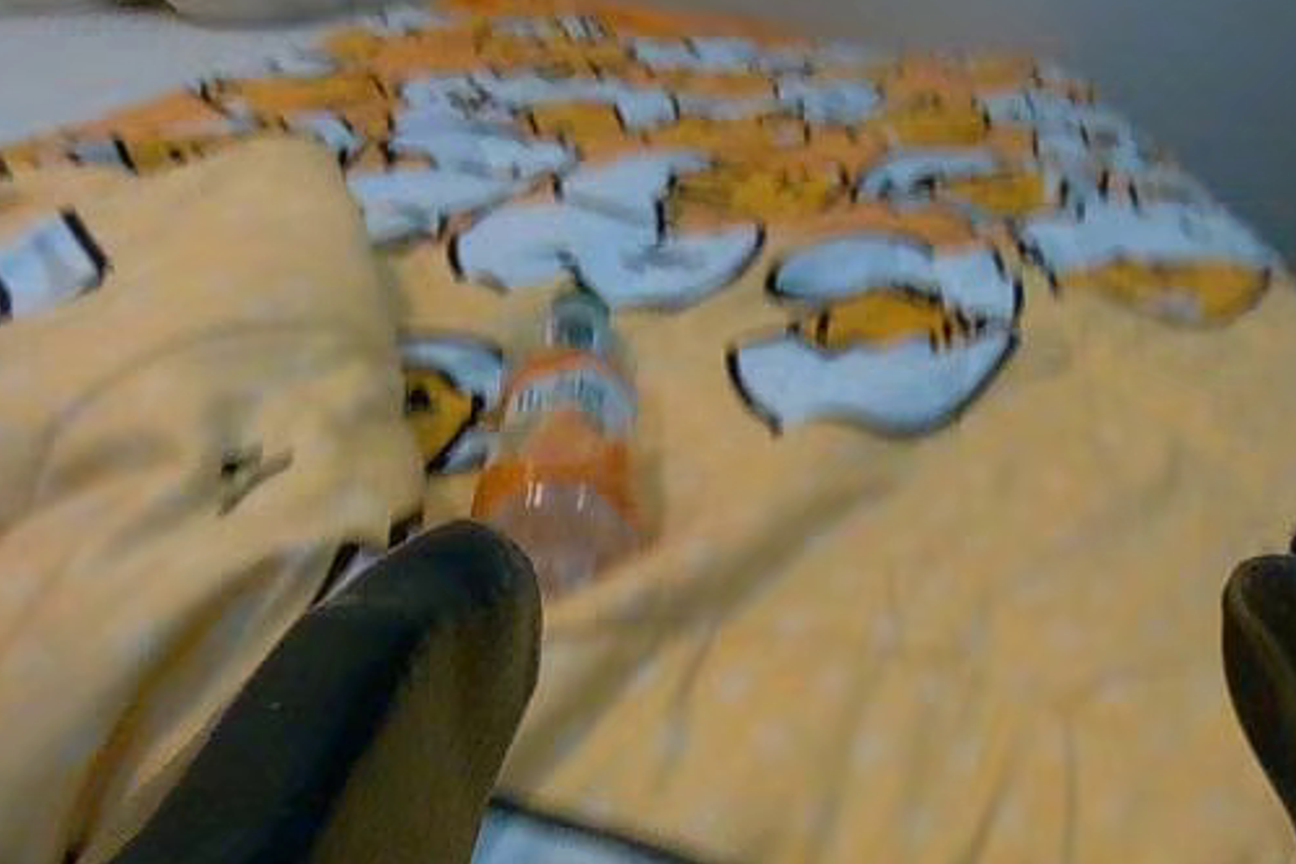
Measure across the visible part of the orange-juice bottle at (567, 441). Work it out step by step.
Physical size ≈ 4.8 cm
Endpoints: (495, 445), (633, 439)
Size in the image = sqrt((633 - 495)^2 + (445 - 439)^2) = 138 px
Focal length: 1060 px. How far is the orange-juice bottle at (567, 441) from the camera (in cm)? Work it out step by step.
Depth = focal length * physical size / size in the image = 1060 * 4.8 / 138 = 36.9 cm
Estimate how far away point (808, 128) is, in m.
0.88
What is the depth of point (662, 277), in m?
0.55
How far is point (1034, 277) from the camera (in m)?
0.60
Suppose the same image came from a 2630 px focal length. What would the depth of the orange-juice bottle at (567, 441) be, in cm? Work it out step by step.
Depth = focal length * physical size / size in the image = 2630 * 4.8 / 138 = 91.5 cm
